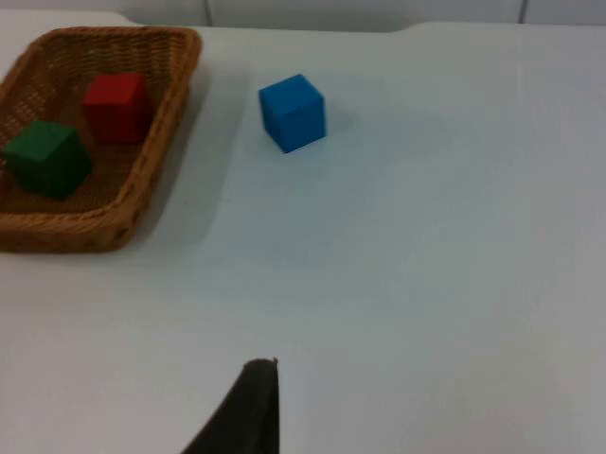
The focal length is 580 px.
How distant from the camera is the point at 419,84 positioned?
2.080ft

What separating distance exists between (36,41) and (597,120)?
1.947 feet

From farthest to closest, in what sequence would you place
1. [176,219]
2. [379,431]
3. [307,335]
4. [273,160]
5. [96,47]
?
[96,47] → [273,160] → [176,219] → [307,335] → [379,431]

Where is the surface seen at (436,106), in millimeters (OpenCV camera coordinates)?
(141, -144, 608)

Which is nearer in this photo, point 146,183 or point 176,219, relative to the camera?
point 146,183

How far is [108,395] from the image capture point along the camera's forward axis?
0.426 meters

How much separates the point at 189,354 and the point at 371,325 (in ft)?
0.463

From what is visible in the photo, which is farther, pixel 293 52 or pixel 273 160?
pixel 293 52

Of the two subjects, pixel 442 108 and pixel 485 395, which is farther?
pixel 442 108

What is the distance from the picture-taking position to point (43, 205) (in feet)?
1.788

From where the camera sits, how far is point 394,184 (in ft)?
1.770

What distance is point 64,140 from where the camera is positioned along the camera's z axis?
1.730 feet

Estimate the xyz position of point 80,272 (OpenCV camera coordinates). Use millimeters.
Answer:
(-192, 26, 504)

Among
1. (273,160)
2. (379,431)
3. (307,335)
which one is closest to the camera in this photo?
(379,431)

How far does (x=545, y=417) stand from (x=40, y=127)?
0.487 meters

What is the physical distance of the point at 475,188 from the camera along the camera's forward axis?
1.730 ft

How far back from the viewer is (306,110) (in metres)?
0.556

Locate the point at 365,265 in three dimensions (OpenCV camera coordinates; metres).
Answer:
(0.053, 0.018, 0.482)

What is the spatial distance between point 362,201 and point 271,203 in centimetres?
8.4

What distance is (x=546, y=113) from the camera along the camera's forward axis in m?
0.585

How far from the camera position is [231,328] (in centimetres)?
45.4

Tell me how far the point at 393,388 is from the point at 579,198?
0.248m

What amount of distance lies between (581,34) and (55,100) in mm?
599
